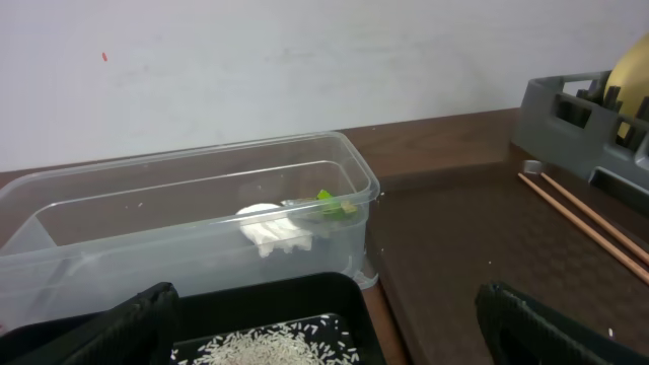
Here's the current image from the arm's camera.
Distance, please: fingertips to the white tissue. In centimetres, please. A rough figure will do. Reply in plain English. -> I'd put it at 17cm.
